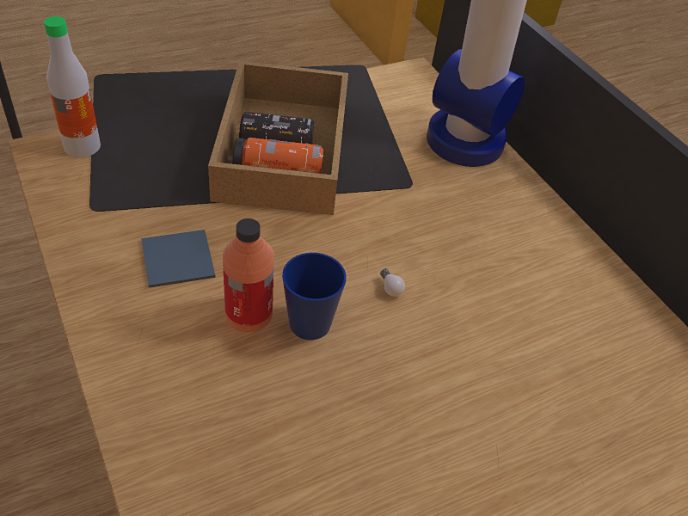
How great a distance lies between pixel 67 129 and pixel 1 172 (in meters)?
1.196

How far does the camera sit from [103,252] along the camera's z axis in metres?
1.070

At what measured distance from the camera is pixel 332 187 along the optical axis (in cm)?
112.4

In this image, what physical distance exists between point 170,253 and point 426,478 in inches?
19.48

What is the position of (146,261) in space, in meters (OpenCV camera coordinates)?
(-0.290, 0.004, 1.058)

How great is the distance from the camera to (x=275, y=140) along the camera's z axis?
3.876 feet

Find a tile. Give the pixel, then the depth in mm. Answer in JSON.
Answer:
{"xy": [177, 258], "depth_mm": 1067}

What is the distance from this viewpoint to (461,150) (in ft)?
4.140

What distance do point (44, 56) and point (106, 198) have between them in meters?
1.777

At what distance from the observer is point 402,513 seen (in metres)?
0.837

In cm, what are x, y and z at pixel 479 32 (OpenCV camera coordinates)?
(21.1, -35.2, 112.2)

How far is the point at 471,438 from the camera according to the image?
0.913 metres

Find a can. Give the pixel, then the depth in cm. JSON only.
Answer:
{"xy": [276, 127], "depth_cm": 120.5}

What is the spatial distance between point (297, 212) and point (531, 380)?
0.449 m

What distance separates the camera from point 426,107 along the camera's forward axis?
4.587 feet

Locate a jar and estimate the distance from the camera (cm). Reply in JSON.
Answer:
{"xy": [278, 155], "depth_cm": 115.7}

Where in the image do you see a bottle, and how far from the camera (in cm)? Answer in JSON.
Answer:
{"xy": [248, 279], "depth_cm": 91.3}

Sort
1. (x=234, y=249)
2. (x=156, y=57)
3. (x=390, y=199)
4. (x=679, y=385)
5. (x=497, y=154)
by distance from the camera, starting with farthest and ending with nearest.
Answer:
(x=156, y=57) > (x=497, y=154) > (x=390, y=199) > (x=679, y=385) > (x=234, y=249)

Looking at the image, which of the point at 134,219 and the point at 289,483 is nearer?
the point at 289,483

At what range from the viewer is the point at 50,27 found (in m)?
1.049
